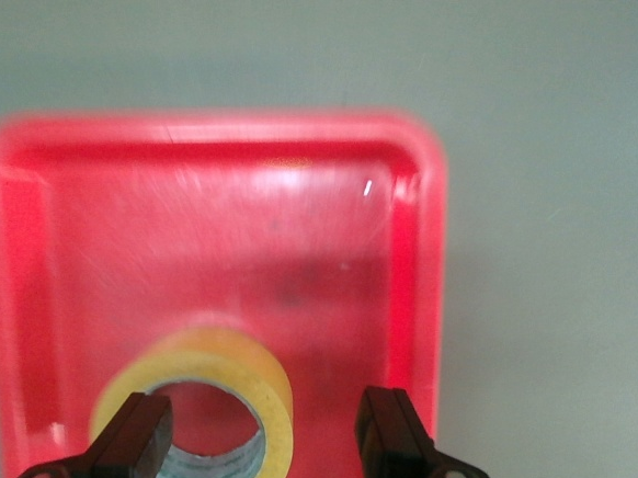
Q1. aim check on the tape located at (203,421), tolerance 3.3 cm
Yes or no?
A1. No

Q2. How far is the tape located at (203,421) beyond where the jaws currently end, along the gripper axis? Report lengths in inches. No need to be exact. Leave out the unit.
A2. 4

